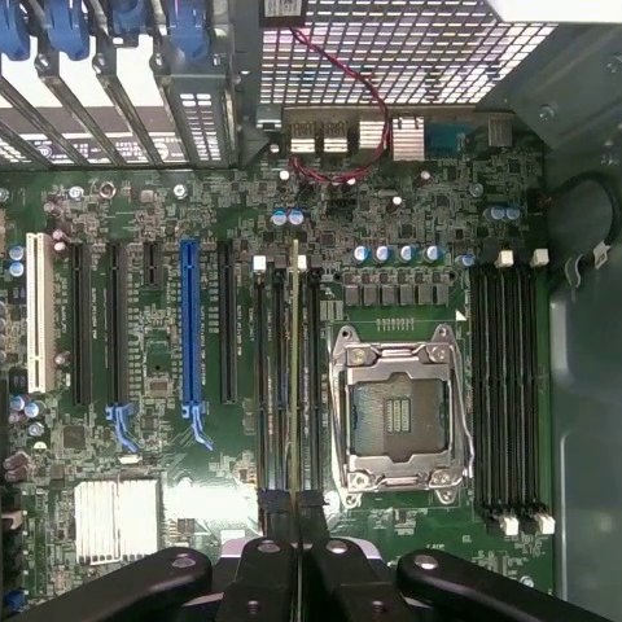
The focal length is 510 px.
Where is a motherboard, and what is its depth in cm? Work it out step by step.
Location: (220, 336)
Edge pixels: (9, 383), (548, 365)
Apparent size = sqrt((548 - 9)^2 + (383 - 365)^2) = 539 px
True size ≈ 30.5 cm
Depth = focal length * true size / apparent size = 510 * 30.5 / 539 = 28.9 cm
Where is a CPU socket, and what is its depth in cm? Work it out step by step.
Location: (402, 437)
Edge pixels: (400, 343), (402, 491)
Apparent size = sqrt((402 - 400)^2 + (491 - 343)^2) = 148 px
True size ≈ 8.3 cm
Depth = focal length * true size / apparent size = 510 * 8.3 / 148 = 28.6 cm
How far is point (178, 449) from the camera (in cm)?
28.6
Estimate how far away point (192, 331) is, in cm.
28.4
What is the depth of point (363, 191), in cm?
29.3
